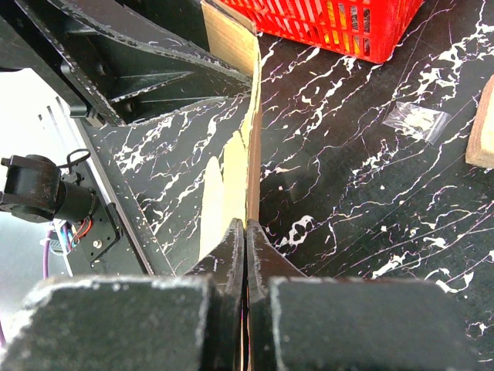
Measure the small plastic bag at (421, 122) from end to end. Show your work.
Physical size ≈ 6.2 cm
Endpoints: (391, 111), (443, 130)
Apparent size = √((443 - 391)² + (130 - 111)²) = 55 px
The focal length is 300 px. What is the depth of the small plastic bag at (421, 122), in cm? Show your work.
Distance from the camera = focal length · physical size / apparent size = 300 · 6.2 / 55 = 33.8 cm
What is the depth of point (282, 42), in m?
0.475
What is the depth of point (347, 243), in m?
0.355
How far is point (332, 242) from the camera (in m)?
0.362
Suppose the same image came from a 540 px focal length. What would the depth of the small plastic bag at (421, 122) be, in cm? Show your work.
Distance from the camera = focal length · physical size / apparent size = 540 · 6.2 / 55 = 60.9 cm
